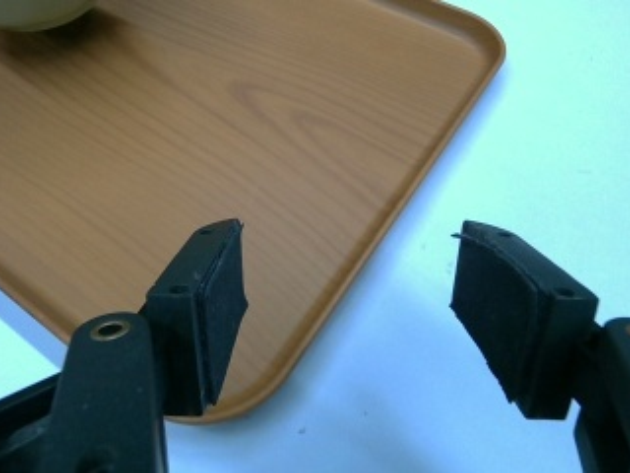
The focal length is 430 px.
1. Check: the surface at (227, 229) nearer than 200 millimeters to camera? True or false?
True.
2. Looking at this photo, is the surface at (365, 180) farther from the camera than the surface at (465, 343)? True or false?
True.
3. Which one's nearer, the surface at (308, 440) or the surface at (599, 223)? Reply in plain English.
The surface at (308, 440) is closest.
4. Measure the surface at (308, 440) to the surface at (465, 343), straight line. No need to be exact. Reply in plain English.
The distance is about 69 millimeters.
5. Estimate depth: the surface at (123, 219). No need to be exact. Reply in plain English.
That's 183 millimeters.
6. From the surface at (599, 223), how far is the surface at (227, 229)? No need to be exact. Reply in plain English.
That's roughly 178 millimeters.
7. I'm wondering how far the surface at (365, 180) is from the surface at (288, 221). No need to be exact. Reply in plain English.
~42 millimeters
